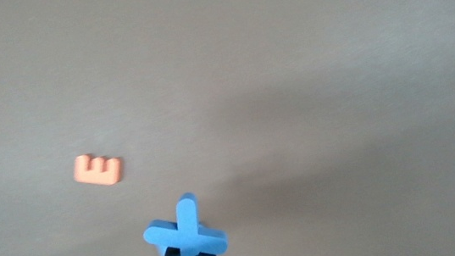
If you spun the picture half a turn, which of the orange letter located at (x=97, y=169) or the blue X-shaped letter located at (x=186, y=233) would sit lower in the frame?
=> the orange letter
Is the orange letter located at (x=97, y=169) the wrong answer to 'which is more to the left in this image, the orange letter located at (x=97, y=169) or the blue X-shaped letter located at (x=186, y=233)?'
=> no
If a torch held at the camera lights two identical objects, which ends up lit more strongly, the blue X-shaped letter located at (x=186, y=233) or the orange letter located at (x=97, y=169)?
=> the blue X-shaped letter
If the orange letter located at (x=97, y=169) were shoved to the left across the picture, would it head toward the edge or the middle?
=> the edge
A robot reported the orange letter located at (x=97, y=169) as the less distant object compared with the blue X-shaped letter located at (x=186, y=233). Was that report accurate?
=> no
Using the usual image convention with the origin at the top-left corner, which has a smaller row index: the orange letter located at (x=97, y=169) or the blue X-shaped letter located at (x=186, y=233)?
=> the orange letter
